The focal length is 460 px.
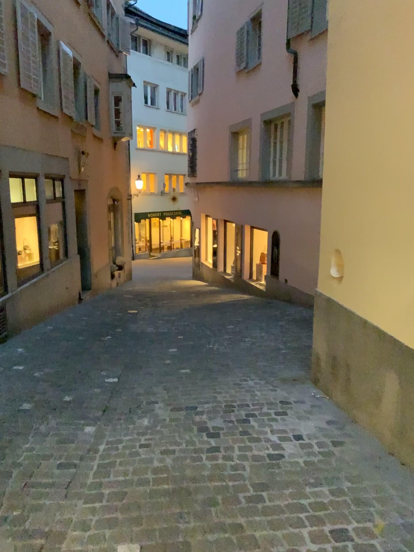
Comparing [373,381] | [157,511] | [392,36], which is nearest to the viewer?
[157,511]

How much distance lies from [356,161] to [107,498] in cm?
270

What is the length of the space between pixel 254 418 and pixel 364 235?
5.13 ft

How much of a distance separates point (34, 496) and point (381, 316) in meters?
2.31

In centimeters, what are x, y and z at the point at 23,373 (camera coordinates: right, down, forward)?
(-182, 103, 457)

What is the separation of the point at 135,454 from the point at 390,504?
150 centimetres

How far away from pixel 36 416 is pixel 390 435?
255cm

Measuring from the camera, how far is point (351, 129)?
3.34 metres

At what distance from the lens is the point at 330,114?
3617 millimetres

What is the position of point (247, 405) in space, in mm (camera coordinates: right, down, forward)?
(338, 1094, 3703)

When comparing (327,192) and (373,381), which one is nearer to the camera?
(373,381)

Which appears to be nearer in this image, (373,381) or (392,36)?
(392,36)

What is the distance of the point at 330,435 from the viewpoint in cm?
311

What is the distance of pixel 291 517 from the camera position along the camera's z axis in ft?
7.28

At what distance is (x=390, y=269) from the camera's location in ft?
9.32

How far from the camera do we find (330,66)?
11.7ft

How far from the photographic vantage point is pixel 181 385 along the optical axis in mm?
4273

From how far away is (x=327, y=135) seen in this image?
3.65m

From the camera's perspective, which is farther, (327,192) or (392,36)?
(327,192)

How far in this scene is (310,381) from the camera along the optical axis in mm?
4246

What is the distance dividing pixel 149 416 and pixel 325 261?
1.91 meters

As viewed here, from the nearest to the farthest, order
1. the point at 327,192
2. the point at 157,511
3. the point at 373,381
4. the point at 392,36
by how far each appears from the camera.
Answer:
1. the point at 157,511
2. the point at 392,36
3. the point at 373,381
4. the point at 327,192

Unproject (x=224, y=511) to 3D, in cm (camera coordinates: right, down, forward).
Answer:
(9, 121, 229)
